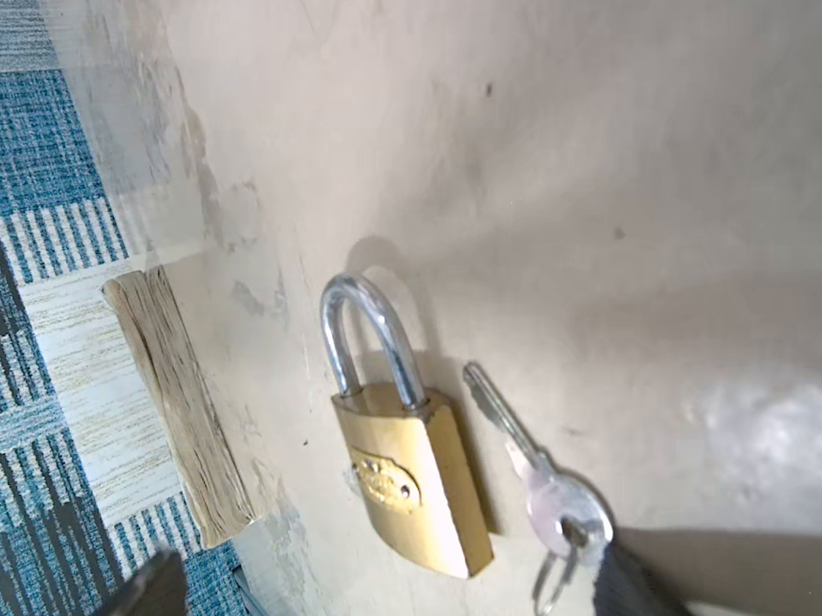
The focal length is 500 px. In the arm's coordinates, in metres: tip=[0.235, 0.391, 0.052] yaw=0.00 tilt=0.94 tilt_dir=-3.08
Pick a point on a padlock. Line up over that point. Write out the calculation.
Padlock: pixel (396, 417)
Where the gripper would land: (513, 490)
Error right in the image ≈ -0.024 m
Error up in the image ≈ 0.011 m
Image right, in the arm's axes = (cos(yaw), sin(yaw)) = (cos(0.00), sin(0.00)) = (1.000, 0.000)
Image up, in the arm's axes = (-sin(yaw), cos(yaw)) = (0.000, 1.000)
Move = error right * image right + error up * image up = -0.024 * (1.000, 0.000) + 0.011 * (0.000, 1.000) = (-0.024, 0.011) m
New position = tip + move = (0.235, 0.391) + (-0.024, 0.011) = (0.211, 0.402) m
Distance to move = sqrt((-0.024)^2 + 0.011^2) = 0.026 m
Already lined up (within 0.02 m)? 0.026 >= 0.02, so no
